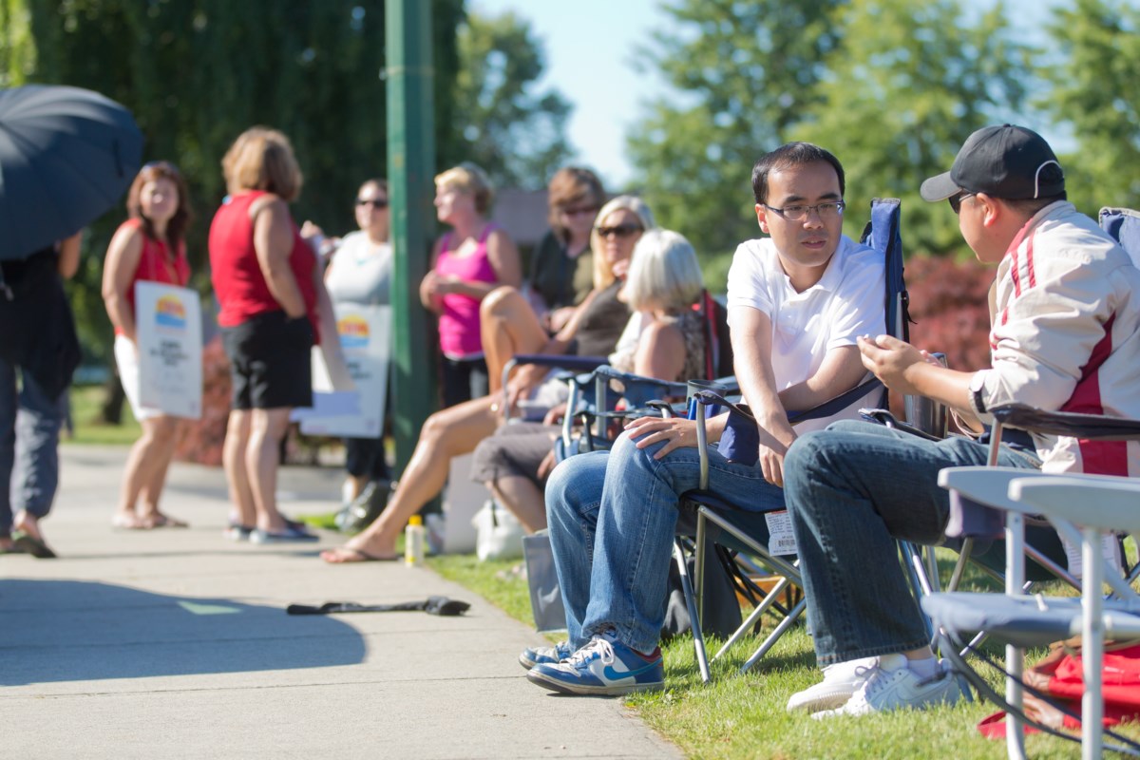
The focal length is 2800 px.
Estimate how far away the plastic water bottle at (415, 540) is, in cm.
1414.1
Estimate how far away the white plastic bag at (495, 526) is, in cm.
1411.7
